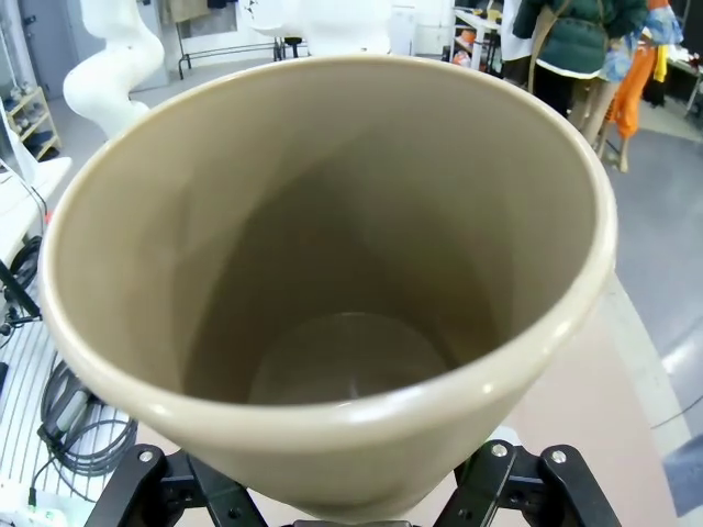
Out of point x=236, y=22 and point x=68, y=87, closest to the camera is point x=68, y=87.
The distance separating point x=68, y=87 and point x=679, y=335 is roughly 2.39 meters.
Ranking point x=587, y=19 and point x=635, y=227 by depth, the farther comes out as point x=635, y=227.
